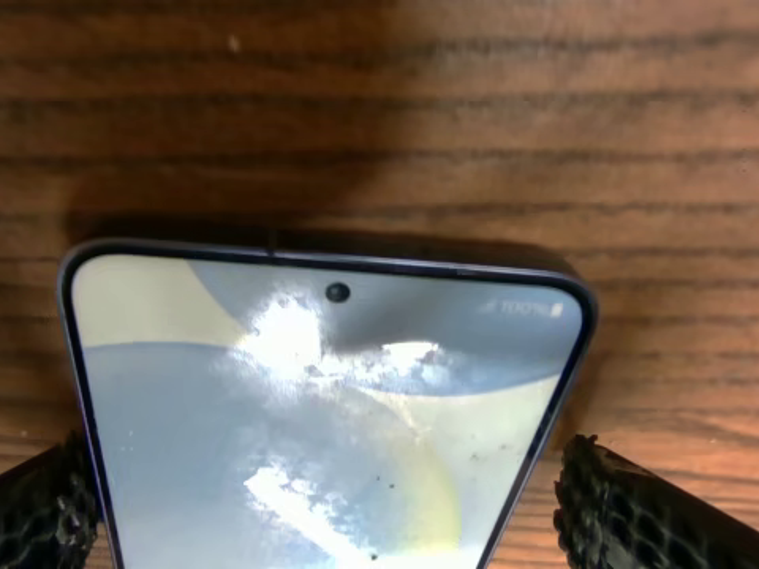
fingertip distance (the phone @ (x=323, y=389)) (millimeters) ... 22
